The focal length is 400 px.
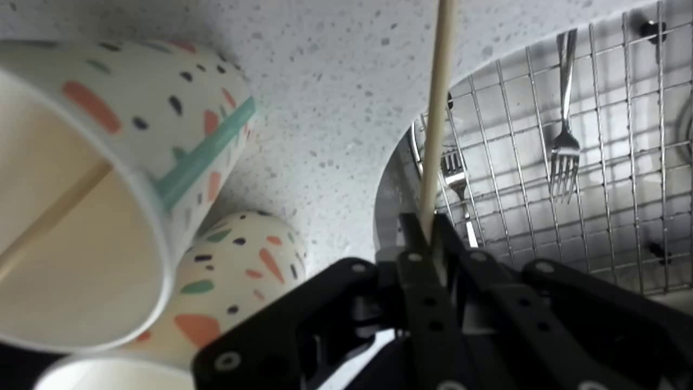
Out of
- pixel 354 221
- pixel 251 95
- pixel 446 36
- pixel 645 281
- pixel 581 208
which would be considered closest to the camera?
pixel 446 36

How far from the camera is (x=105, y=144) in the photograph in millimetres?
82

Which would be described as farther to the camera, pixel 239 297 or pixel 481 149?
pixel 481 149

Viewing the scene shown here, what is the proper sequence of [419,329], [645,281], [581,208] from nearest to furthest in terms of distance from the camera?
[419,329] < [581,208] < [645,281]

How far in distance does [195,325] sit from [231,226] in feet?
0.24

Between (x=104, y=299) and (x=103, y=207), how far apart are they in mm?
36

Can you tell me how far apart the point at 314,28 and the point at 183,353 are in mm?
134

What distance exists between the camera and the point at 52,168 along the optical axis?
13.2 centimetres

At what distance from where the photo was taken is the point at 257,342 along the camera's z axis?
89mm

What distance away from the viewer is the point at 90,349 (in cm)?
11.3

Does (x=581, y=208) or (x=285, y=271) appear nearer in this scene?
(x=285, y=271)

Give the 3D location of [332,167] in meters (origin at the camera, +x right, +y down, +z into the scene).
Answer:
(-0.009, -0.015, 0.201)

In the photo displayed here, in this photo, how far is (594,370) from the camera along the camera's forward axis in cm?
7.4

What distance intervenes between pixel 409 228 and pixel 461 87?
28.3 centimetres

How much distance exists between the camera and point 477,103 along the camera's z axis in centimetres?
39.4

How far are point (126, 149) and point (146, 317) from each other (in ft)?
0.16

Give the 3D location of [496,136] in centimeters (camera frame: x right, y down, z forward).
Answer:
(15.4, -6.3, 41.5)

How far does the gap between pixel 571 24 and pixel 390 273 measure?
12.5cm

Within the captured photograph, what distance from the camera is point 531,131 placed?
16.07 inches

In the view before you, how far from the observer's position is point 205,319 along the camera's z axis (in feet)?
0.45

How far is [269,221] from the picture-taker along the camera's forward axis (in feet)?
0.69

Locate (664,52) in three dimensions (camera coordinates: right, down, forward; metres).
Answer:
(0.292, -0.134, 0.369)

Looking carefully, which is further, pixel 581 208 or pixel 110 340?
pixel 581 208
